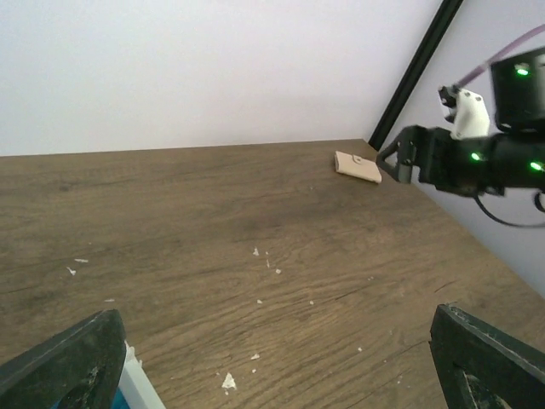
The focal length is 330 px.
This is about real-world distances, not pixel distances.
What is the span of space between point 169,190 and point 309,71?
1.250ft

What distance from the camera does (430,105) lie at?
2.693ft

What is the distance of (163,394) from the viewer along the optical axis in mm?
331

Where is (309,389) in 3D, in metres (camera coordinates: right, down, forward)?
(0.038, 0.206, 0.375)

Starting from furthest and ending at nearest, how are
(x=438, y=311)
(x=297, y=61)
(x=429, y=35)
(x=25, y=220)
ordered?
(x=429, y=35) > (x=297, y=61) > (x=25, y=220) > (x=438, y=311)

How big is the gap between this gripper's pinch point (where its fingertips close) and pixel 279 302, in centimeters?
37.0

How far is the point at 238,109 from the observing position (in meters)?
0.672

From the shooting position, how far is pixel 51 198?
1.561ft

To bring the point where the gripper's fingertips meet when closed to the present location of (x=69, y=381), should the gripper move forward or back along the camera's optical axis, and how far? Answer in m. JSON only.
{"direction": "back", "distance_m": 0.024}

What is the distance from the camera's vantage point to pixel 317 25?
0.631 metres

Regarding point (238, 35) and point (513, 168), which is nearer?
point (513, 168)

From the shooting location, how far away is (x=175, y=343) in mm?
372

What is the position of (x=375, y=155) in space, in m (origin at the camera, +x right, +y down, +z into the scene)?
(0.262, -0.137, 0.881)

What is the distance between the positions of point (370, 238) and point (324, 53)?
386mm

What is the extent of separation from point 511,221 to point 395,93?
41.5 cm

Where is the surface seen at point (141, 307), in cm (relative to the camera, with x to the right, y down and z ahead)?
(-15.9, 11.8, 39.3)

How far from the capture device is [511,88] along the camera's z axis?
29.3 cm

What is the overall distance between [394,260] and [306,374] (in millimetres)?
281

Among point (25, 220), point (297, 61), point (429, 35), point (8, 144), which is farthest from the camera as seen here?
point (429, 35)

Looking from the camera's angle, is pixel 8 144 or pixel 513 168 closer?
pixel 513 168

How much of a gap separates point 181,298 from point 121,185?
23.3 centimetres

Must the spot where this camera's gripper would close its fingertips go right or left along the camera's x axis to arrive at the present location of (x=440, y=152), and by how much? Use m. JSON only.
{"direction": "right", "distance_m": 0.188}

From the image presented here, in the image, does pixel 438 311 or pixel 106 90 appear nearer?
pixel 438 311

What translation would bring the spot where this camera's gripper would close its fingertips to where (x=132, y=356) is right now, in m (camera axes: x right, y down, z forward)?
(-0.121, 0.090, 0.182)

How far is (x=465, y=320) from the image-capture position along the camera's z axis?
0.080 meters

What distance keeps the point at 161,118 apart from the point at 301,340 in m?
0.446

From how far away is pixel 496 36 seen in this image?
2.239 ft
